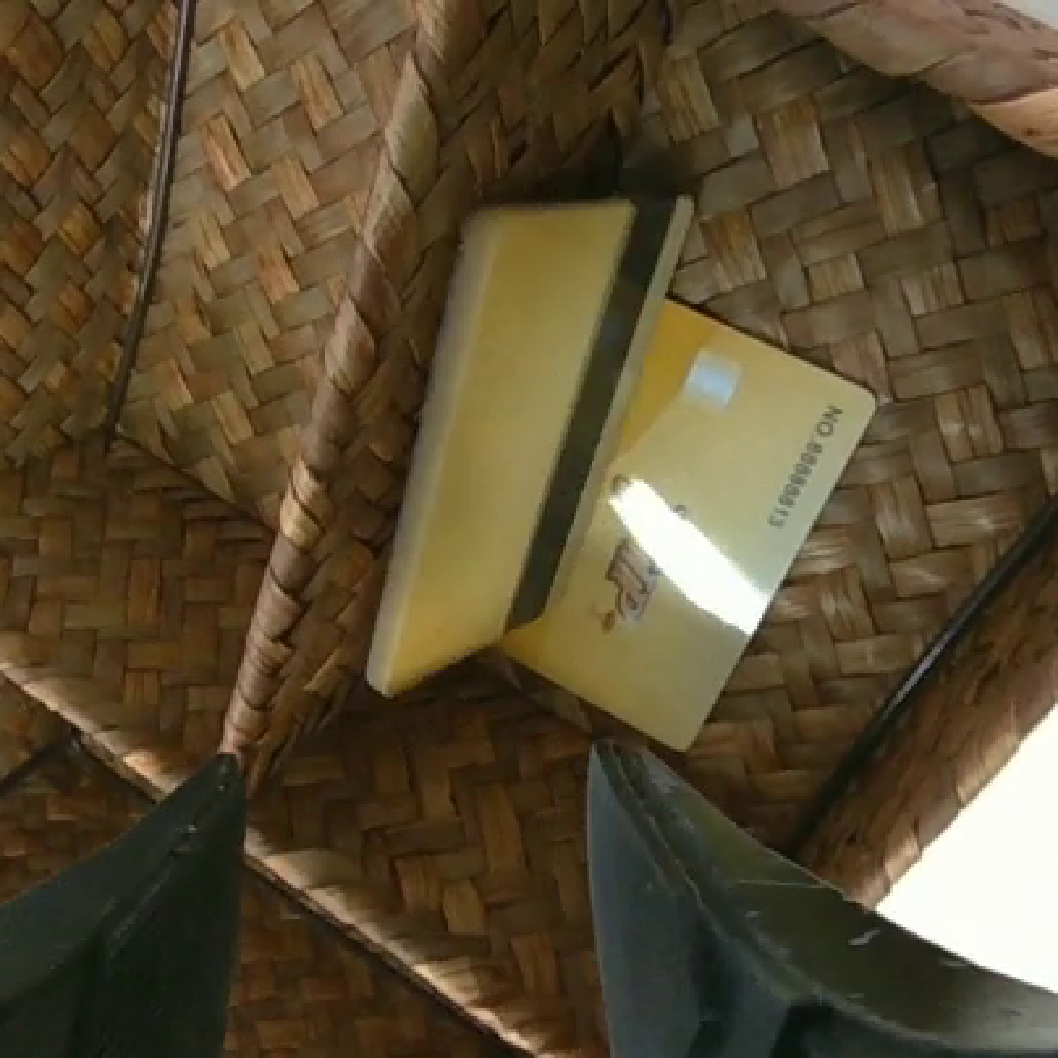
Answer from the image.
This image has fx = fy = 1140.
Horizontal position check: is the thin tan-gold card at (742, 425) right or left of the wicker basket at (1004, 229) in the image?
left
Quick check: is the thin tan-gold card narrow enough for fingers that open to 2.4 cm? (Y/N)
N
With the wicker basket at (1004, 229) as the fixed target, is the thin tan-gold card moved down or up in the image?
up
